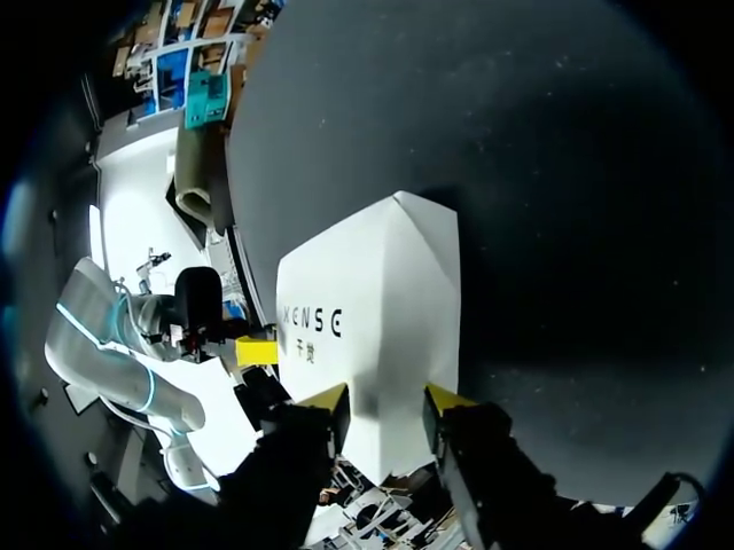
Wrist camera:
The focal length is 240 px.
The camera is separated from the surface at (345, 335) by 0.122m.
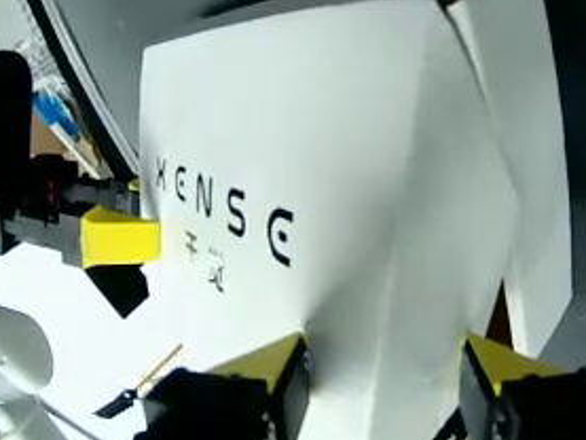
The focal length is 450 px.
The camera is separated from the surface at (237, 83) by 0.137m.
